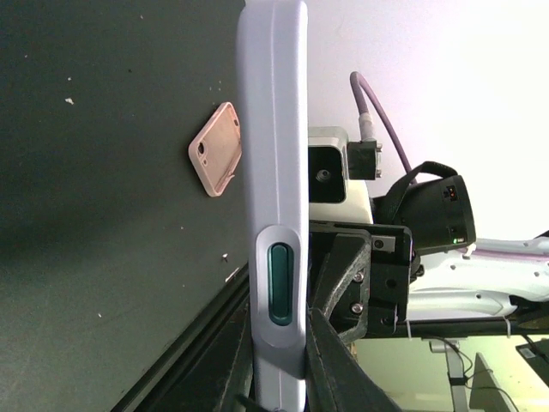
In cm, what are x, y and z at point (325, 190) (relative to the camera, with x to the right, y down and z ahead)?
(3.0, -1.1, 20.5)

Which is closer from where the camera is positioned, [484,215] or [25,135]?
[25,135]

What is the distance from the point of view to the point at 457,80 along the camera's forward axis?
677 millimetres

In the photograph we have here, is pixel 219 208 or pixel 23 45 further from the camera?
pixel 219 208

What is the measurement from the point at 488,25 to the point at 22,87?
0.759 metres

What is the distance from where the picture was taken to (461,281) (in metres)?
0.351

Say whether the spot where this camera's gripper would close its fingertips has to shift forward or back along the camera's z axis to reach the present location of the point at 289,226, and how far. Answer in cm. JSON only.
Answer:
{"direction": "back", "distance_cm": 3.0}

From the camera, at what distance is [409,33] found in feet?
2.206

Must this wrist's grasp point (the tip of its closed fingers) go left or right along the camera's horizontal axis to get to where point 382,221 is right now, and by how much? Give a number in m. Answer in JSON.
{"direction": "right", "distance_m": 0.088}

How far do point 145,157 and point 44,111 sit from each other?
0.101 meters

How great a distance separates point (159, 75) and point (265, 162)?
0.351 m

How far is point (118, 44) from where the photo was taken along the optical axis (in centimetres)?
30.9

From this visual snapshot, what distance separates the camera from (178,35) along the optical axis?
0.411 meters

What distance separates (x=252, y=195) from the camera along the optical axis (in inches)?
2.57

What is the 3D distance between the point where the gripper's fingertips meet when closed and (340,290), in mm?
88

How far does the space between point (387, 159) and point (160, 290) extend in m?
0.582

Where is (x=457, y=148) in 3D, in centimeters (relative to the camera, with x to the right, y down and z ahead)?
(39.0, -13.0, 71.6)

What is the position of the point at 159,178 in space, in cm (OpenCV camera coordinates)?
(-11.6, -3.1, 33.8)

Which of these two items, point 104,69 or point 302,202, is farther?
point 104,69

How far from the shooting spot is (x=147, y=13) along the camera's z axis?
1.167 ft

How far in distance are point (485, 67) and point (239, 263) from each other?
61.4 cm

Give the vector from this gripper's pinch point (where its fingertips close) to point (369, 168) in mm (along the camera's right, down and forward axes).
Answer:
(55, -57, 103)

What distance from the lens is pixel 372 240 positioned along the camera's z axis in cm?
21.5

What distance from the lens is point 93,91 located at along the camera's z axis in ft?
0.895

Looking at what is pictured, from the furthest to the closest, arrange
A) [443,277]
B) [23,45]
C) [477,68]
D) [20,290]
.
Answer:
[477,68] > [443,277] > [23,45] > [20,290]

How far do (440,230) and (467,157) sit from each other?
555mm

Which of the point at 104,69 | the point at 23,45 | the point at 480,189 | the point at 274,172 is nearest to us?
the point at 274,172
